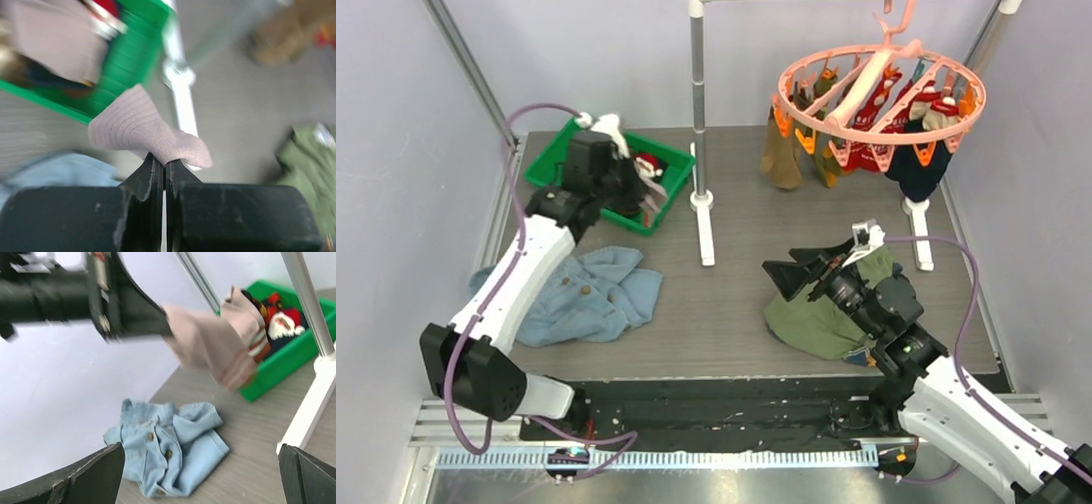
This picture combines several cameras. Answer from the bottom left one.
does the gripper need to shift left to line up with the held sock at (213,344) No.
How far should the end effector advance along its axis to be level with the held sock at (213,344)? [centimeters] ~24.2 cm.
